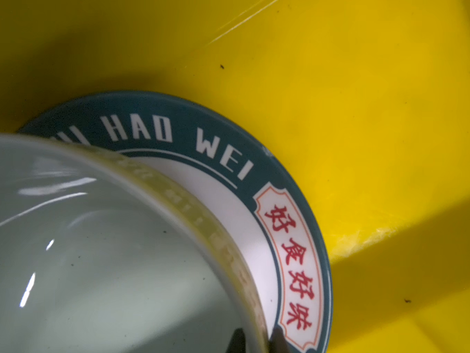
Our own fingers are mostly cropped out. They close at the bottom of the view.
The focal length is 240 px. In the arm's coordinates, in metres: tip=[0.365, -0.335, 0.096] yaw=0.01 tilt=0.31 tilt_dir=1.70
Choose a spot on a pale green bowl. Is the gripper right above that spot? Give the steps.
Pale green bowl: at (65, 269)
Spot straight below the gripper: (253, 343)
Gap right in the picture ~ -0.100 m
Gap up in the picture ~ 0.015 m
Picture right, in the arm's axes = (cos(yaw), sin(yaw)) = (cos(0.01), sin(0.01)) = (1.000, 0.010)
Picture up, in the arm's axes = (-sin(yaw), cos(yaw)) = (-0.010, 1.000)
Move = gap right * picture right + gap up * picture up = -0.100 * (1.000, 0.010) + 0.015 * (-0.010, 1.000) = (-0.100, 0.014) m
Target = tip + move = (0.365, -0.335) + (-0.100, 0.014) = (0.265, -0.321) m
Distance to move = sqrt((-0.100)**2 + 0.014**2) = 0.101 m
Lined up (within 0.02 m)? 0.101 >= 0.02, so no
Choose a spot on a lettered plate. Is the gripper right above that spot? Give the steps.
Lettered plate: at (221, 151)
Spot straight below the gripper: (253, 343)
Gap right in the picture ~ -0.016 m
Gap up in the picture ~ 0.072 m
Picture right, in the arm's axes = (cos(yaw), sin(yaw)) = (cos(0.01), sin(0.01)) = (1.000, 0.010)
Picture up, in the arm's axes = (-sin(yaw), cos(yaw)) = (-0.010, 1.000)
Move = gap right * picture right + gap up * picture up = -0.016 * (1.000, 0.010) + 0.072 * (-0.010, 1.000) = (-0.017, 0.072) m
Target = tip + move = (0.365, -0.335) + (-0.017, 0.072) = (0.348, -0.263) m
Distance to move = sqrt((-0.017)**2 + 0.072**2) = 0.074 m
Lined up (within 0.02 m)? 0.074 >= 0.02, so no
